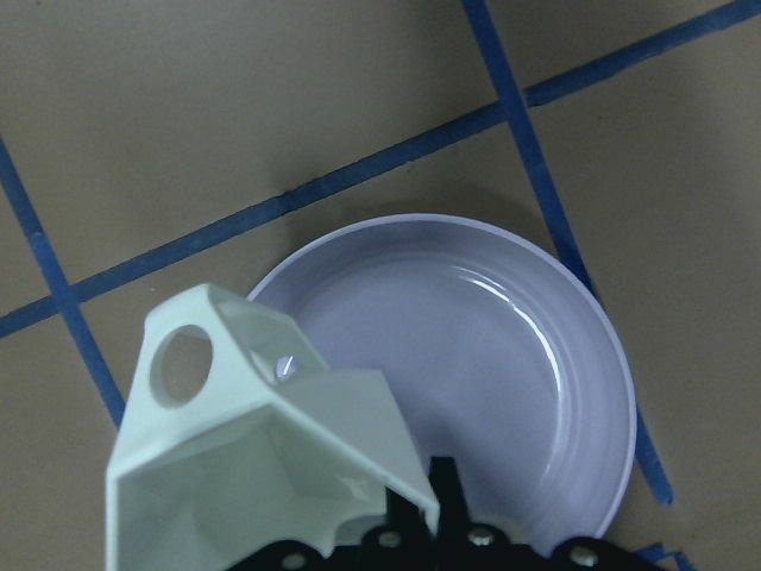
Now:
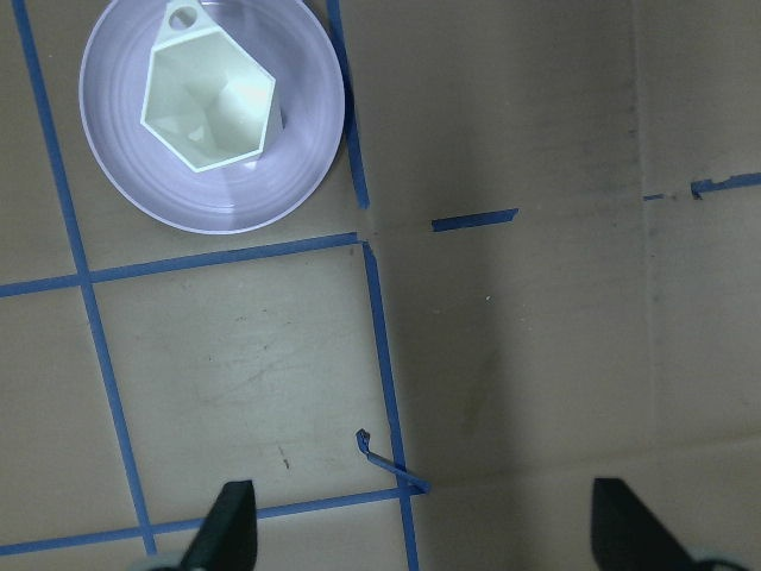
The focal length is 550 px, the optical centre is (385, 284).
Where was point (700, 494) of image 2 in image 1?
out of view
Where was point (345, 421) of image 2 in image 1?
out of view
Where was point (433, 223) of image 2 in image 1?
out of view
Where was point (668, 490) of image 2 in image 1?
out of view
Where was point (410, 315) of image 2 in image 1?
out of view
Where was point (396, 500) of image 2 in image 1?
out of view
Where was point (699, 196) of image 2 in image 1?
out of view
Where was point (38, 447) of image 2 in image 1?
out of view
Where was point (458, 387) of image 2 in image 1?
out of view
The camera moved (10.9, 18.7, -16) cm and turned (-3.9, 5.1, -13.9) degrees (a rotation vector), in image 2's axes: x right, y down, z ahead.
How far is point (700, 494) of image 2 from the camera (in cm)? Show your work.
In image 1: out of view, so can't triangulate
Depth by eye ≈ 52.5 cm
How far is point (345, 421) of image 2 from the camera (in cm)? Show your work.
In image 1: out of view, so can't triangulate
Depth by eye ≈ 49.6 cm
